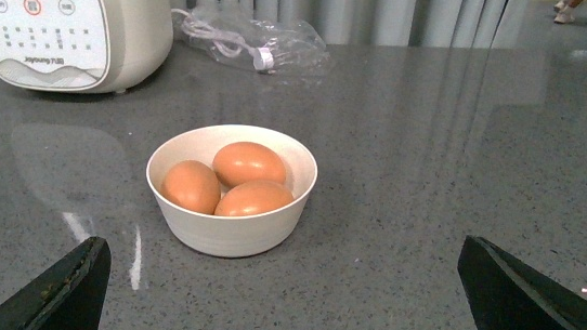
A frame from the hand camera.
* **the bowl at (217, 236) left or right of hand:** left
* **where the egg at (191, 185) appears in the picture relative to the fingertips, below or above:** above
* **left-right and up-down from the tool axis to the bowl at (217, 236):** left: 0.024 meters / down: 0.112 meters
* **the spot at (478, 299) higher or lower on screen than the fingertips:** lower
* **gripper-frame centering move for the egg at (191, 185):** left: 0.042 meters / down: 0.096 meters
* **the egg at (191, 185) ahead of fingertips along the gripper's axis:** 0.166 meters
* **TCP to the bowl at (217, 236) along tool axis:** 0.132 meters
